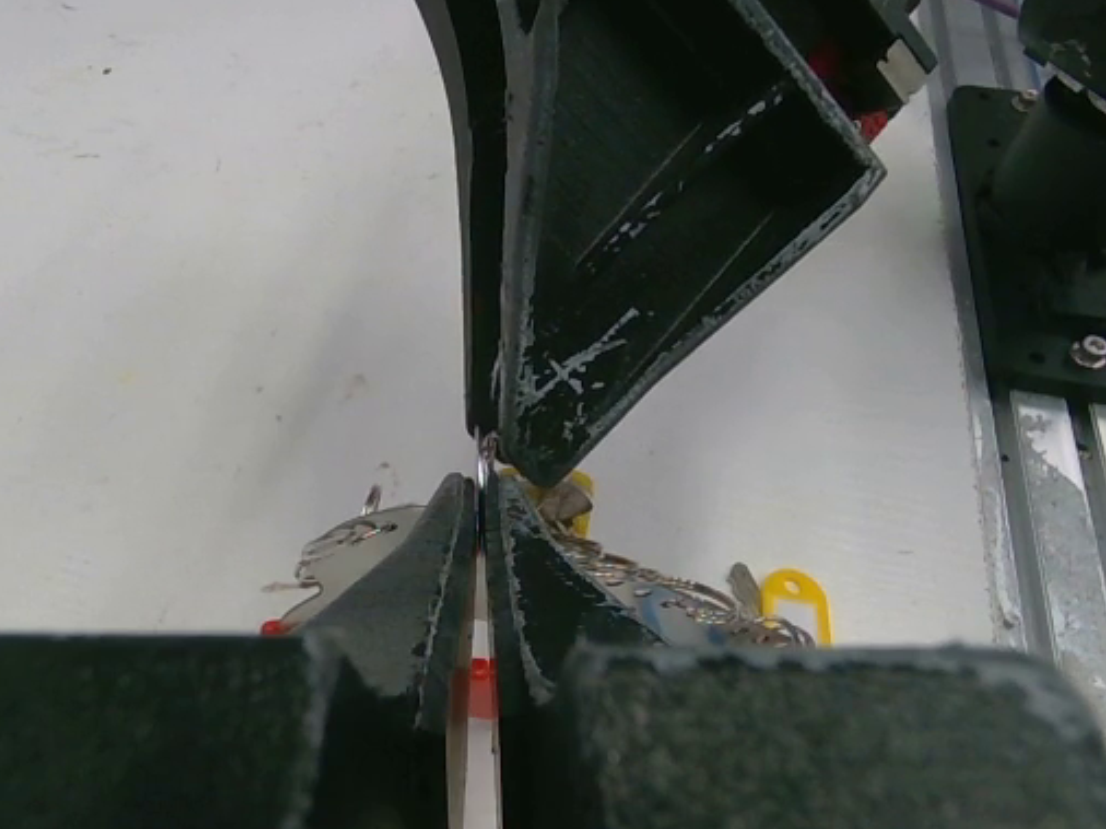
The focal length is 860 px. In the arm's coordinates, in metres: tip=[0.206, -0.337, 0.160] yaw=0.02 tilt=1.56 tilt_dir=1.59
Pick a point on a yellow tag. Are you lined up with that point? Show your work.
Yellow tag: pixel (794, 598)
Where the gripper would land if lowered vertically: (497, 744)
Gap right in the image ≈ 0.099 m
Gap up in the image ≈ 0.047 m
Image right, in the arm's axes = (cos(yaw), sin(yaw)) = (cos(0.02), sin(0.02)) = (1.000, 0.020)
Image up, in the arm's axes = (-sin(yaw), cos(yaw)) = (-0.020, 1.000)
Move = gap right × image right + gap up × image up = 0.099 × (1.000, 0.020) + 0.047 × (-0.020, 1.000) = (0.098, 0.049) m
Goal = tip + move = (0.206, -0.337) + (0.098, 0.049) = (0.304, -0.288) m
Length of the move = √(0.098² + 0.049²) = 0.110 m
Lined up (within 0.02 m)? 0.110 ≥ 0.02, so no
